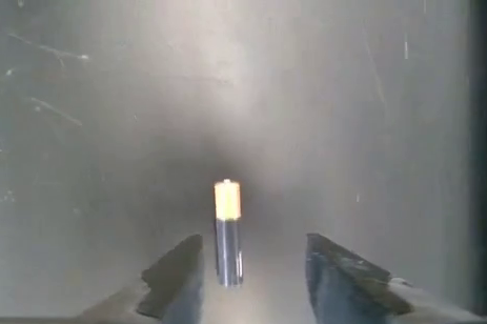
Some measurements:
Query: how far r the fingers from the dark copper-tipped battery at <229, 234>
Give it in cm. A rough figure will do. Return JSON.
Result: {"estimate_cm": 4}
